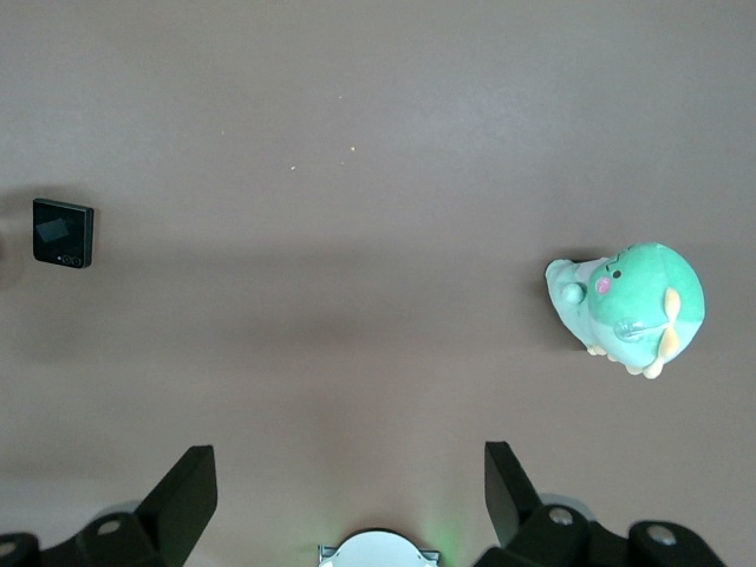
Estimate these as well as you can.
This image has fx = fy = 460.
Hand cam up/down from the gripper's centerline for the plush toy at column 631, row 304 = up
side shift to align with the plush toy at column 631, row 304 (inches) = right 9.9
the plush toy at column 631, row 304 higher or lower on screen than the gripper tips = higher
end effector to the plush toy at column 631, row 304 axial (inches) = 10.5
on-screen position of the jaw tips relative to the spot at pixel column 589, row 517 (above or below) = above
